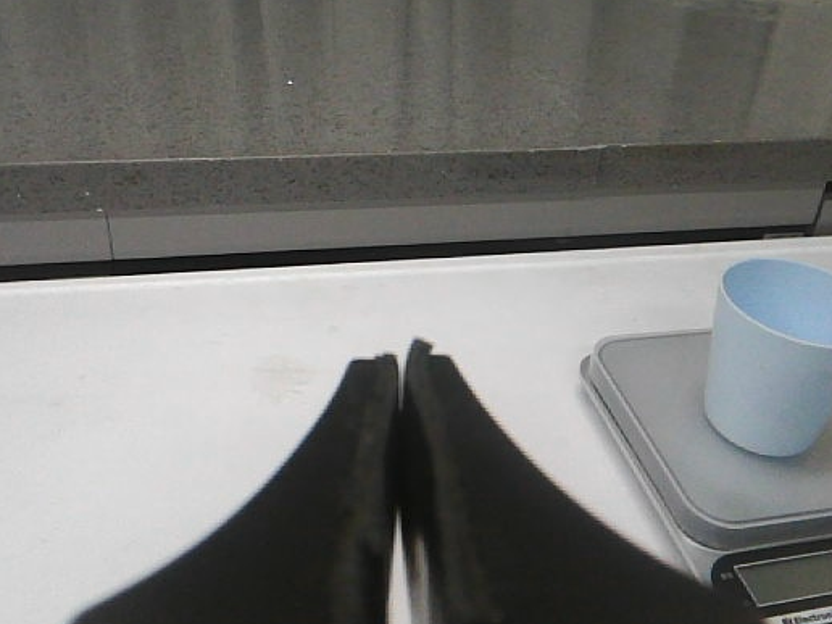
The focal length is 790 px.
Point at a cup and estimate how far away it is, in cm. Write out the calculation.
Location: (776, 382)
Edges: (733, 442), (820, 269)
Size in the image = sqrt((820 - 733)^2 + (442 - 269)^2) = 194 px
Physical size ≈ 10.1 cm
Depth = focal length * physical size / size in the image = 790 * 10.1 / 194 = 41.1 cm
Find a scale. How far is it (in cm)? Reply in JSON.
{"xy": [805, 536], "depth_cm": 38.7}
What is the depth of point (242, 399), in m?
0.490
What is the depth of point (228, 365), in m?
0.516
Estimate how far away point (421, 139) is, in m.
0.609
